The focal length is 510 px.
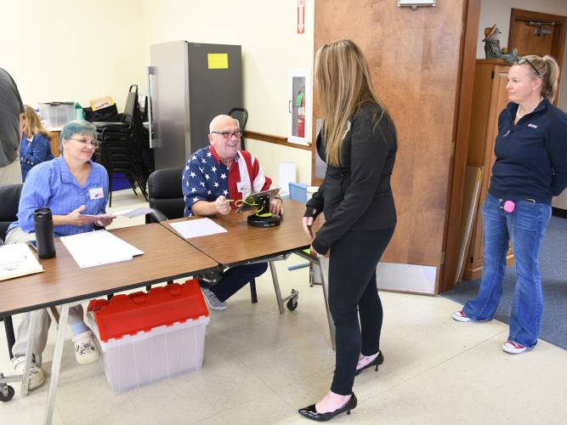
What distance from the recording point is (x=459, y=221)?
3428 mm

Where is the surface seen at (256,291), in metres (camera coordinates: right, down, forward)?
(-0.18, 0.52, 3.34)

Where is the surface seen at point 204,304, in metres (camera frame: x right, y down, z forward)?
(-0.37, 0.43, 2.37)

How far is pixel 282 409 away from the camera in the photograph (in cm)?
223

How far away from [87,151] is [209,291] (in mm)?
1066

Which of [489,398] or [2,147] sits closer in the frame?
[489,398]

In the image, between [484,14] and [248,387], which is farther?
[484,14]

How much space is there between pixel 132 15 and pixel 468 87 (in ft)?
17.4

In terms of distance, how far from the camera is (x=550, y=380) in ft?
8.06

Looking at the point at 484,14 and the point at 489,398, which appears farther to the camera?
the point at 484,14

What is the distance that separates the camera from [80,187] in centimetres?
256

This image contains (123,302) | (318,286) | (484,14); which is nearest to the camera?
(123,302)

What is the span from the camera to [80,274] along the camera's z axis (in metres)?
1.93

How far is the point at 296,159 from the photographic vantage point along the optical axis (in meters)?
4.61

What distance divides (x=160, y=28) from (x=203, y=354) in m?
5.16

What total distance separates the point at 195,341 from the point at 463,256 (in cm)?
206

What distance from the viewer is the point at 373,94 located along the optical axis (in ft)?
6.21

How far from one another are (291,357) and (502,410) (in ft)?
3.31

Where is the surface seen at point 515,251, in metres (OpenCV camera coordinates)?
(1.22, 0.20, 2.68)

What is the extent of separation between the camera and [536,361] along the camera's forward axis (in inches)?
103

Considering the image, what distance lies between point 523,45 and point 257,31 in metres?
2.45

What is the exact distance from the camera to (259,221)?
255 centimetres

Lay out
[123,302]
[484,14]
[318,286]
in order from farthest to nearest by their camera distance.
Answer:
1. [484,14]
2. [318,286]
3. [123,302]
